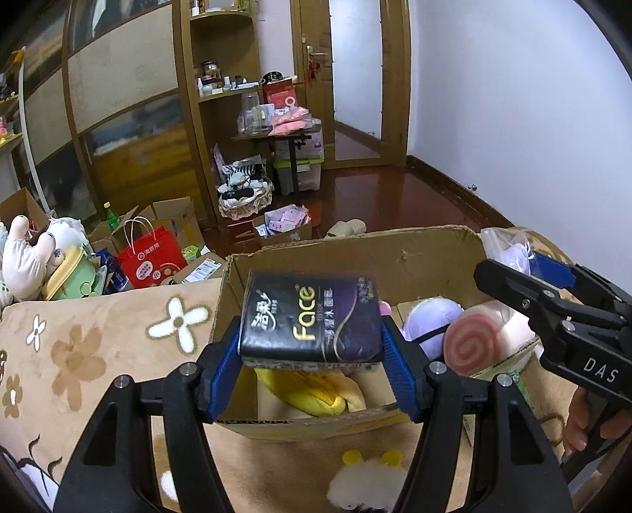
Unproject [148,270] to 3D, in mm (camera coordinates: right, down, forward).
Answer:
(-579, 46, 719)

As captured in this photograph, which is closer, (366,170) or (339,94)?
(339,94)

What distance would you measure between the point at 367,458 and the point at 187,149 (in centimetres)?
127.7

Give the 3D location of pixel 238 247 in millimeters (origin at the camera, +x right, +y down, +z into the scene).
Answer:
(-344, -48, 1100)

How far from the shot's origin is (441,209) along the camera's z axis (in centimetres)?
139.1

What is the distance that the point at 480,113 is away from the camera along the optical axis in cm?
101.1

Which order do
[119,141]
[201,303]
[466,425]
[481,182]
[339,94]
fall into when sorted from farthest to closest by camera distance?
[339,94]
[481,182]
[119,141]
[201,303]
[466,425]

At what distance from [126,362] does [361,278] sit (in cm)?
31.4

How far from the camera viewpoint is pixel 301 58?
122.1 centimetres

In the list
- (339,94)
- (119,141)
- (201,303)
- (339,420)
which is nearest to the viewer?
(339,420)

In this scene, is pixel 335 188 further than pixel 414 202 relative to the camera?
Yes

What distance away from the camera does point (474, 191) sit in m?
1.300

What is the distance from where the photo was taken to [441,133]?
4.687 ft

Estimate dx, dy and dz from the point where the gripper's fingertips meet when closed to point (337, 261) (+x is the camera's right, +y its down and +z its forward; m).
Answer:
(0.023, -0.031, 0.095)

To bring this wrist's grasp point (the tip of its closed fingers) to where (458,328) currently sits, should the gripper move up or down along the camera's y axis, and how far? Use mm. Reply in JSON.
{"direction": "down", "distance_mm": 22}

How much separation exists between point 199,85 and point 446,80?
60.53 inches

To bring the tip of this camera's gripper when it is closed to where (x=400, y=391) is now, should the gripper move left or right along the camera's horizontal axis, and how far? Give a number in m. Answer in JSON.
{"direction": "right", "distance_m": 0.032}

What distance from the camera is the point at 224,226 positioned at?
1126 mm

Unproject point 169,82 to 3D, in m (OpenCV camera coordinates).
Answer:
(-0.633, -0.773, 0.724)

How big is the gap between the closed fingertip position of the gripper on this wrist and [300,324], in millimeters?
34

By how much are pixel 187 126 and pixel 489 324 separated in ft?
3.954

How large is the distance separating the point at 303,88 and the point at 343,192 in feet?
2.598

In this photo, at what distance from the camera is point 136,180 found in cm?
101.3

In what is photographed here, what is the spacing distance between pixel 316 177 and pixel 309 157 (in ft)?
0.520

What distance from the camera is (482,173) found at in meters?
1.176

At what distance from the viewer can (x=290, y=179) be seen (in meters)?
1.393
